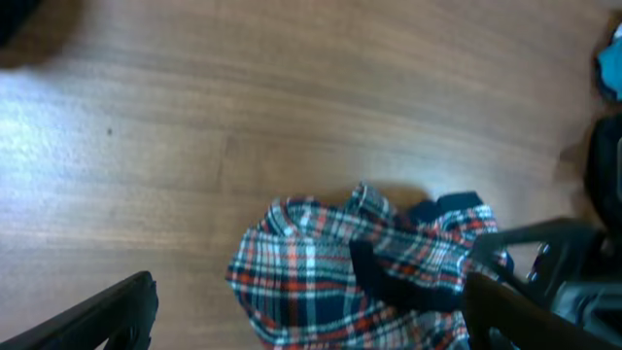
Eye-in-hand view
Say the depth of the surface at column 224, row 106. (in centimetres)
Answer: 27.2 cm.
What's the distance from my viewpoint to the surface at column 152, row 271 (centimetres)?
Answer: 25.1 cm.
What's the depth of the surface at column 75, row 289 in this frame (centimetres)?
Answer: 23.2 cm.
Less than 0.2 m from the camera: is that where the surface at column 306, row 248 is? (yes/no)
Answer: No.
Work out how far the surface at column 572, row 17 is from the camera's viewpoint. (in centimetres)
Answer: 44.3 cm.
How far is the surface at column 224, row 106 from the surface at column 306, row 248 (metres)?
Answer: 0.142 m.
